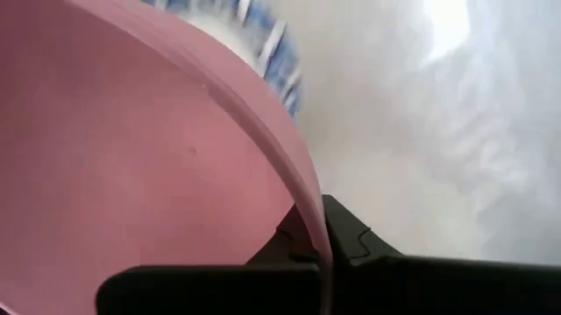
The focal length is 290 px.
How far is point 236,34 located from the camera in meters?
0.23

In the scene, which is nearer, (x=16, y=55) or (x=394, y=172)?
(x=16, y=55)

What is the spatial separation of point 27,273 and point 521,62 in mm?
287

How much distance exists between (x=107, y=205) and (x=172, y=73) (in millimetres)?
73

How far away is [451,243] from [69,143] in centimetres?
24.2

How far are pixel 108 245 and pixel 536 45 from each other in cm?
26.0

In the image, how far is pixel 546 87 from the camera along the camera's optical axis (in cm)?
16.9

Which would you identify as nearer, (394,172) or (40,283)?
(40,283)

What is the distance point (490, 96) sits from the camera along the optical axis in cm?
17.9

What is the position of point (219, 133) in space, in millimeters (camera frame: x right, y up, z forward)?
(-26, 11, 117)

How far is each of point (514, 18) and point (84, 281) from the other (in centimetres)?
27.5

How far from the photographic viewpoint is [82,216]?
0.429 ft

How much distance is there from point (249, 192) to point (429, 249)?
0.534 ft

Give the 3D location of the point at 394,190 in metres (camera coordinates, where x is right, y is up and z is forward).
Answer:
(0.083, -0.024, 0.212)

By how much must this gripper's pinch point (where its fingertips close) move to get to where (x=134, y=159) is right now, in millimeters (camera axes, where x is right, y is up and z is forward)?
(-77, 18, 16)

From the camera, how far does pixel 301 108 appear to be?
0.22 m

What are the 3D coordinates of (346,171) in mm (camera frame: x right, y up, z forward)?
(49, -9, 222)

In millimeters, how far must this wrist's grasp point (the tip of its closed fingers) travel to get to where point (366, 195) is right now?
124

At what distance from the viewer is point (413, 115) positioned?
0.646 ft

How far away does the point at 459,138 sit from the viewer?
19.0cm

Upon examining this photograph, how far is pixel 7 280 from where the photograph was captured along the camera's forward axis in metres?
0.12

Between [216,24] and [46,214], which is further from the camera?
[216,24]

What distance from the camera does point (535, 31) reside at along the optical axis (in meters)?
0.17

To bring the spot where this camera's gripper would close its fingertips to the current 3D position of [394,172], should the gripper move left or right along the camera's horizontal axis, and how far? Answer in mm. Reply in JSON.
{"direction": "right", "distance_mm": 71}

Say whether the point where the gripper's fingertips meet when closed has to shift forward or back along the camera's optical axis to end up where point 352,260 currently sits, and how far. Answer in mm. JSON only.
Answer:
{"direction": "back", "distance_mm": 49}
